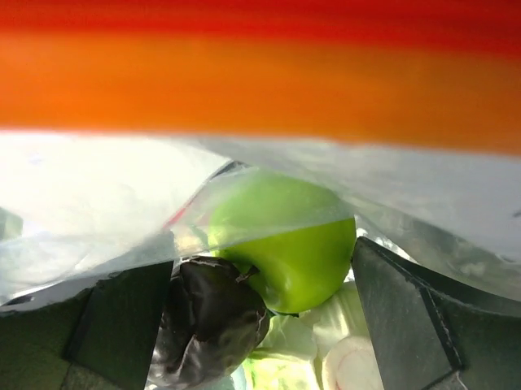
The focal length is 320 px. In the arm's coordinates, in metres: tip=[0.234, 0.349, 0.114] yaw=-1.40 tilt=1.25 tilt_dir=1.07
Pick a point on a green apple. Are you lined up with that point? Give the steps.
Green apple: at (303, 263)
Where the gripper would land, going straight down: (259, 239)
Gap right in the picture: about 0.027 m
Gap up in the picture: about -0.003 m
Picture right, in the arm's axes = (cos(yaw), sin(yaw)) = (cos(-1.40), sin(-1.40)) = (0.170, -0.985)
Picture up, in the arm's axes = (-sin(yaw), cos(yaw)) = (0.985, 0.170)
Move = gap right * picture right + gap up * picture up = 0.027 * (0.170, -0.985) + (-0.003) * (0.985, 0.170) = (0.002, -0.027) m
Target = tip + move = (0.234, 0.349) + (0.002, -0.027) = (0.236, 0.322) m
Length of the move = sqrt(0.002^2 + (-0.027)^2) = 0.027 m
Lined up (within 0.02 m)? 0.027 >= 0.02, so no
